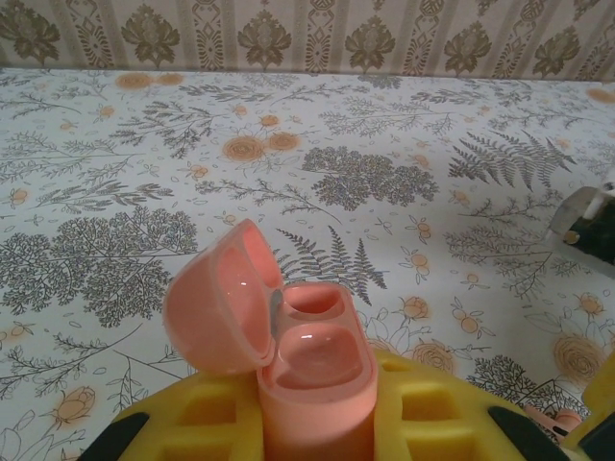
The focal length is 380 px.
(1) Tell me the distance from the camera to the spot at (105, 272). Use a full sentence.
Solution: The camera is separated from the spot at (105, 272) by 10.5 inches.
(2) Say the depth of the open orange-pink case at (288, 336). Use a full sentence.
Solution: The open orange-pink case at (288, 336) has a depth from the camera of 2.7 inches.
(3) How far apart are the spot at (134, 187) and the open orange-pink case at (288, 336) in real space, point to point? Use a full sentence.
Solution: A straight line from the spot at (134, 187) to the open orange-pink case at (288, 336) would be 11.9 inches long.
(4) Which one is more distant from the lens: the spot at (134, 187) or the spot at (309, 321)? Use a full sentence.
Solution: Of the spot at (134, 187) and the spot at (309, 321), the more distant from the viewpoint is the spot at (134, 187).
